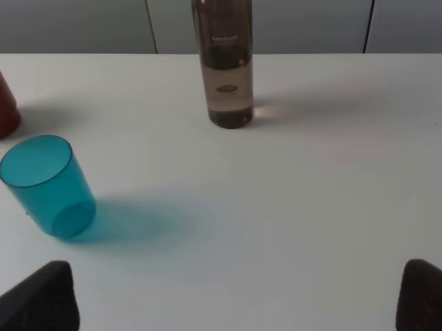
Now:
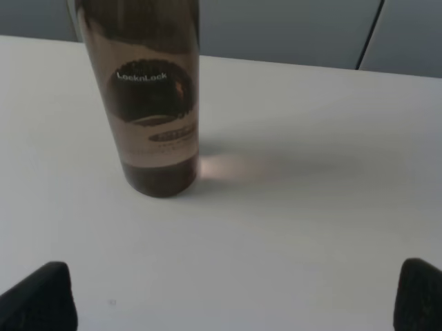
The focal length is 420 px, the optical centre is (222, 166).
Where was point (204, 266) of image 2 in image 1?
[263, 159]
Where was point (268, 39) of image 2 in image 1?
[297, 46]
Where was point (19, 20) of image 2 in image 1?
[122, 51]
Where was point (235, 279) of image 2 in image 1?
[284, 164]
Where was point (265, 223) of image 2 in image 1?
[300, 137]
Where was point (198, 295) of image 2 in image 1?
[262, 172]
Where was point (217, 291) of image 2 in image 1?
[273, 170]
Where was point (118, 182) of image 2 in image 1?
[205, 124]
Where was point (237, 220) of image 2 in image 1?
[282, 137]
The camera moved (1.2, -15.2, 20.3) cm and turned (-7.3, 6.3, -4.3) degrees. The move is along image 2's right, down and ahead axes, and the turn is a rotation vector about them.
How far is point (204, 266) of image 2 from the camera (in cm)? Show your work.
Same point in image 1: (263, 159)
Lens distortion: small
Corrected for the turn = (263, 159) rotated by (7.3, -6.3, 4.3) degrees = (219, 107)
Parallax in y = 107 - 266 = -159 px
Pixels from centre = 107 - 166 = -59 px
Depth = (focal length * move down - pixels from centre * move ahead) / parallax = (420 * (-15.2) - (-59) * 20.3) / (-159) = (-6384 - (-1197.7)) / (-159) = -5186.3 / (-159) = 32.6 cm
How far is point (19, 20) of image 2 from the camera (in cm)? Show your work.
Same point in image 1: (122, 51)
Lens distortion: small
Corrected for the turn = (122, 51) rotated by (7.3, -6.3, 4.3) degrees = (78, -24)
Parallax in x = 78 - 19 = 59 px
Pixels from centre = 78 - 222 = -144 px
Depth = (focal length * move right - pixels from centre * move ahead) / parallax = (420 * 1.2 - (-144) * 20.3) / 59 = (504 - (-2923.2)) / 59 = 3427.2 / 59 = 58.1 cm
